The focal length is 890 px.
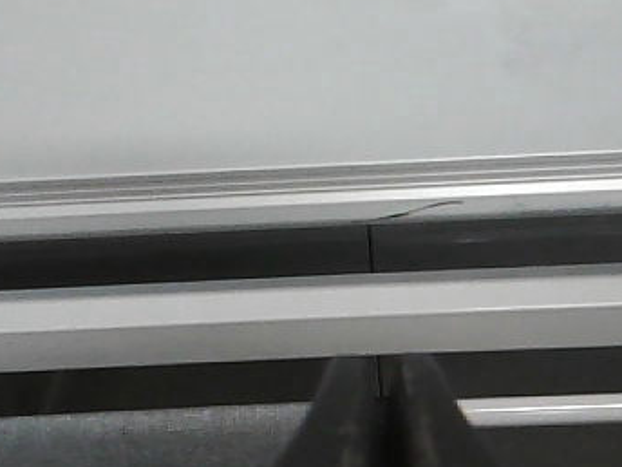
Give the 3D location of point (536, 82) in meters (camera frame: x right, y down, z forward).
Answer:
(0.060, -0.040, 0.232)

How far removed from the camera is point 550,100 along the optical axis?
23.5 centimetres

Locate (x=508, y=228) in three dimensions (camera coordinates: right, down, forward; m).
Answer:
(0.059, -0.001, 0.265)

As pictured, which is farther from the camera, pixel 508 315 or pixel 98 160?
pixel 508 315

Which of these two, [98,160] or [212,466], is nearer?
[98,160]

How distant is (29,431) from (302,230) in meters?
0.14

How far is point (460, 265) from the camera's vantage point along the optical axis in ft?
0.93

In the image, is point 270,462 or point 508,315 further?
point 270,462

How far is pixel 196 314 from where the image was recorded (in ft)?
0.95

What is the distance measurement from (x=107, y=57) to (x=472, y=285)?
132 millimetres

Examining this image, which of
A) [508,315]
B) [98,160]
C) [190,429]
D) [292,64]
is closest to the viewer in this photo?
[292,64]

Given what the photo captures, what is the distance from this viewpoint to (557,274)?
0.28m

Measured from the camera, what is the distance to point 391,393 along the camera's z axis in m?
0.10

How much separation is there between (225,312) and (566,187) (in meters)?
0.11

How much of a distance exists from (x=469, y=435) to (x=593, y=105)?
165mm

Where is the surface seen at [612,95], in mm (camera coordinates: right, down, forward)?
(81, -37, 233)

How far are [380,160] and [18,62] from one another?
9.9 centimetres

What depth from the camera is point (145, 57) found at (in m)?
0.23

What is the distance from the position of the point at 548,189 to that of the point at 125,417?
17.2 centimetres

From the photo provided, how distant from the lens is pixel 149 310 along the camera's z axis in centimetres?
29.3

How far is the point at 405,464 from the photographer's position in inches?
3.44

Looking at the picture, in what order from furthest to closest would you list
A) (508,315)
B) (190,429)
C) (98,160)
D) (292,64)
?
(190,429)
(508,315)
(98,160)
(292,64)

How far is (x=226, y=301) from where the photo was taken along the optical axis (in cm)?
29.2
